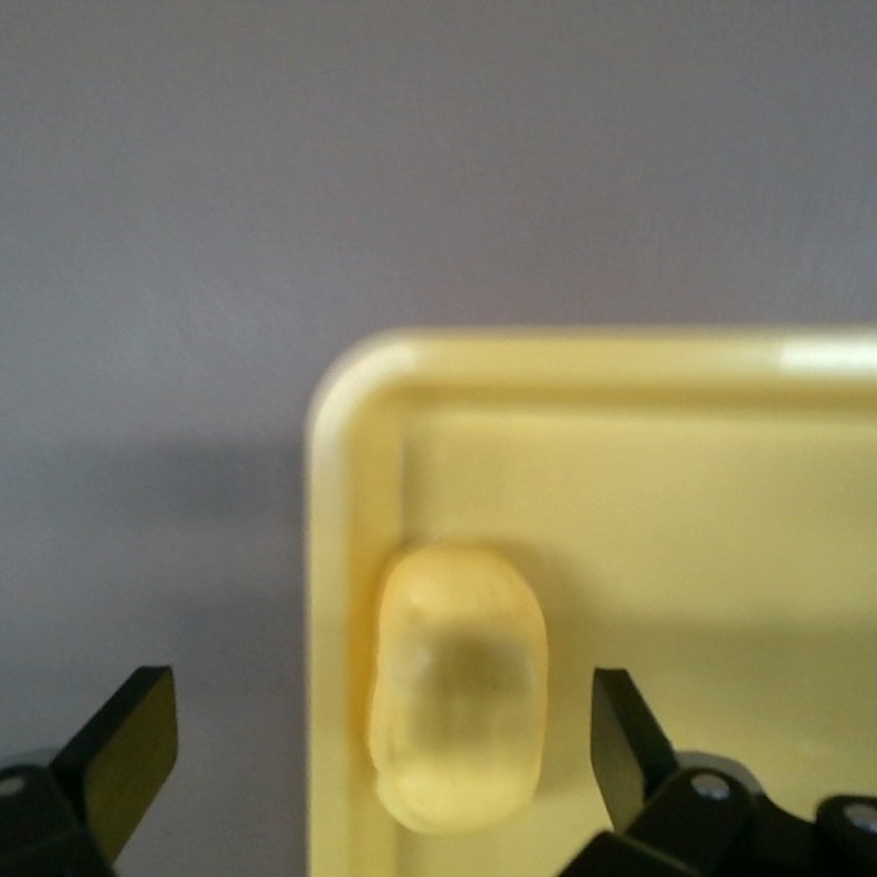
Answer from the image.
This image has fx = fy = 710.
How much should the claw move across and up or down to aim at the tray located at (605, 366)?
2.6 in to the right, 3.2 in up
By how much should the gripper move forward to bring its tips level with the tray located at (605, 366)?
2.7 in
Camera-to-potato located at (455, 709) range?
9.2 in
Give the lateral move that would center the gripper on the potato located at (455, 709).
0.7 in to the right
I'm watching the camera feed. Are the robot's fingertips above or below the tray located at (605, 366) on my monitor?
below
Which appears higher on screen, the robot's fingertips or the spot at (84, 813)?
the robot's fingertips
